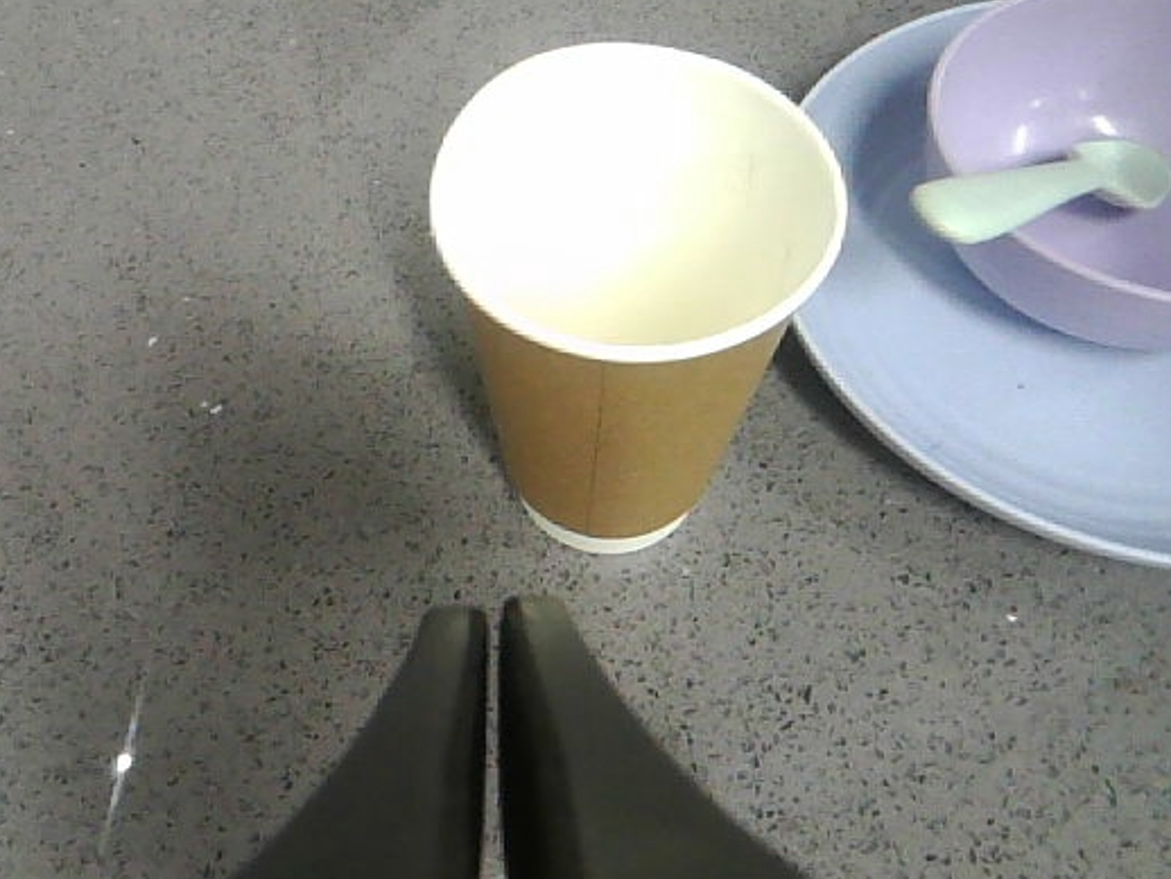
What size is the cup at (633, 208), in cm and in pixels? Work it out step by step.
True size: about 10.6 cm
Edge pixels: (502, 443), (715, 62)
Size in the image = sqrt((715 - 502)^2 + (443 - 62)^2) = 436 px
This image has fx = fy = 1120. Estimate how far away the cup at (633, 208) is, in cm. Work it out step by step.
Distance = focal length * true size / size in the image = 1120 * 10.6 / 436 = 27.2 cm
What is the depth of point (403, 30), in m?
0.46
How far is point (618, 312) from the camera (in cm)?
31.1
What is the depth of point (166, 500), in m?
0.35
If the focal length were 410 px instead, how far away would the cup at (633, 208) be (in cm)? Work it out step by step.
Distance = focal length * true size / size in the image = 410 * 10.6 / 436 = 10.0 cm
